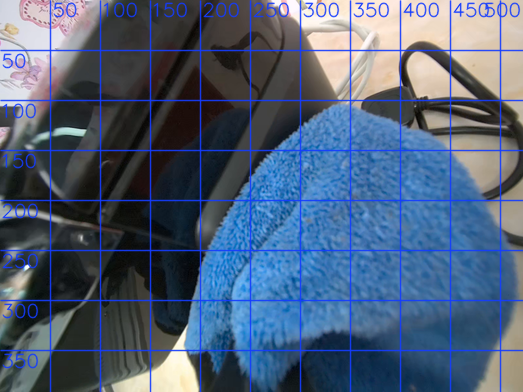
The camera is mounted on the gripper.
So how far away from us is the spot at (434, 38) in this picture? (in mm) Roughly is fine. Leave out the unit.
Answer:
242
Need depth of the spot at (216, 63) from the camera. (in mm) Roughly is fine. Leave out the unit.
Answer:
66
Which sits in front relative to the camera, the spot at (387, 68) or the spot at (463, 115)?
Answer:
spot at (463, 115)
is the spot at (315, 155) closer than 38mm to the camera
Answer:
No.
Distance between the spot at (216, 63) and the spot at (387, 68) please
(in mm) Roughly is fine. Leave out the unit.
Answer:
282
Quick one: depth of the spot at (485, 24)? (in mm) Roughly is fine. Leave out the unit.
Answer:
216
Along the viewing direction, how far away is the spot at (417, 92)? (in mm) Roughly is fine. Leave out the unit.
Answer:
233
